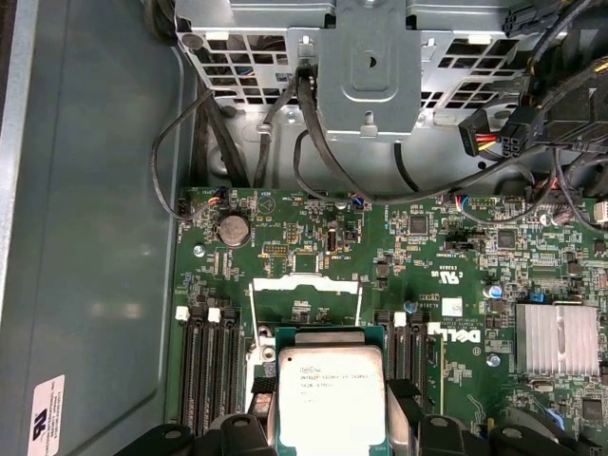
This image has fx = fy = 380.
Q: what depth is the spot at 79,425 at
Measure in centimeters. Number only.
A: 16.0
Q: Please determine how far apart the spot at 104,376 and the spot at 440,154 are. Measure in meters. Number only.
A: 0.248
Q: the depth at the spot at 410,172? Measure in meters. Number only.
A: 0.268
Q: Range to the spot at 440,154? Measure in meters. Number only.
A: 0.270
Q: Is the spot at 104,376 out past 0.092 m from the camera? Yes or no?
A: Yes
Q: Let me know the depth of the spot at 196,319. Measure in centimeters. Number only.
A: 23.6
